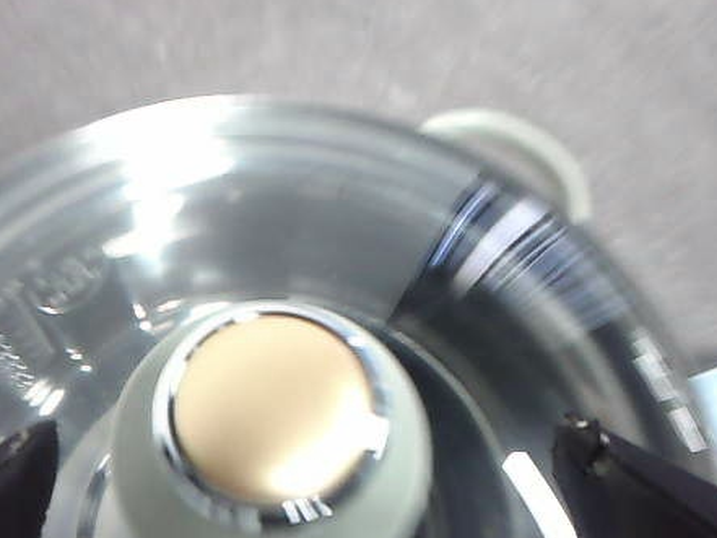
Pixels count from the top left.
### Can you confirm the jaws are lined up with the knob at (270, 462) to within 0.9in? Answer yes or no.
Yes

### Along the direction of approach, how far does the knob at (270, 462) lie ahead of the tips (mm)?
The knob at (270, 462) lies ahead of the gripper tips, along the gripper axis, by 8mm.

